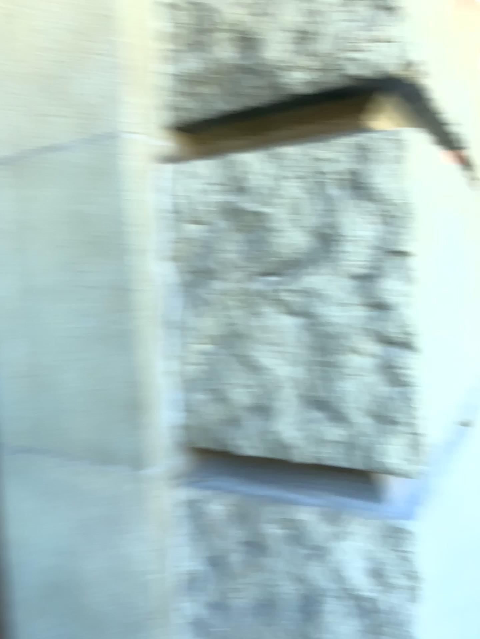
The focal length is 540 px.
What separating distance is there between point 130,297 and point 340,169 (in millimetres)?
360

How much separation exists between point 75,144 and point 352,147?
16.8 inches

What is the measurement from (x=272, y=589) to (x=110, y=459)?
1.04ft

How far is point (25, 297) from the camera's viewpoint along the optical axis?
92cm

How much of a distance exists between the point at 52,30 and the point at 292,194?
1.55ft

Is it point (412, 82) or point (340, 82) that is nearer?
point (340, 82)

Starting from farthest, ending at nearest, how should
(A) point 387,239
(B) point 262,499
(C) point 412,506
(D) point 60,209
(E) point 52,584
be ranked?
1. (E) point 52,584
2. (D) point 60,209
3. (B) point 262,499
4. (C) point 412,506
5. (A) point 387,239

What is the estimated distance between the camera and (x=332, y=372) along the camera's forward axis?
0.73 meters

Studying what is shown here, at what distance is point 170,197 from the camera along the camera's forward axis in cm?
82

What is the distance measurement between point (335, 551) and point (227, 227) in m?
0.48

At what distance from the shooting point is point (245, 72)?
2.48 feet

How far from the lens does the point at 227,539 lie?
32.9 inches

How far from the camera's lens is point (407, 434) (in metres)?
0.69

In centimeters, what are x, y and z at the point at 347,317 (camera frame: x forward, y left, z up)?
(71, -14, 0)

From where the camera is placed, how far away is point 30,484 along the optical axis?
0.96 meters

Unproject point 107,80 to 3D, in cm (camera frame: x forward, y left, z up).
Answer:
(79, 20, 35)

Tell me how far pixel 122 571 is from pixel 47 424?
0.89 feet

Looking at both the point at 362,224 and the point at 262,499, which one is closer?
the point at 362,224

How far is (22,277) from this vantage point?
36.1 inches

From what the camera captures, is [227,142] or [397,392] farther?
[227,142]

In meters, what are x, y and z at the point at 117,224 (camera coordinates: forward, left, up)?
(0.81, 0.19, 0.14)

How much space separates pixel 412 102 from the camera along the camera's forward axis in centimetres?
79

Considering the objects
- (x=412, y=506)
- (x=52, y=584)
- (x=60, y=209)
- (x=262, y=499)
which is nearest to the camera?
(x=412, y=506)
